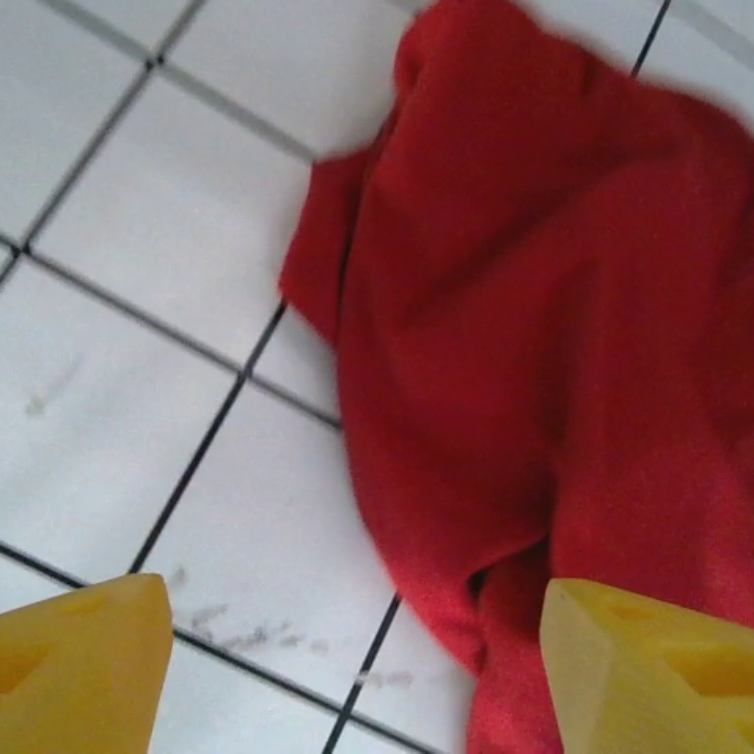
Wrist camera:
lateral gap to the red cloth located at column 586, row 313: 0.092m to the right
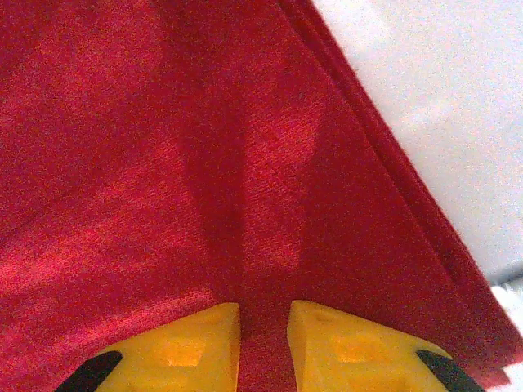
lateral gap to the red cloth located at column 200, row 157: 0.018m to the left
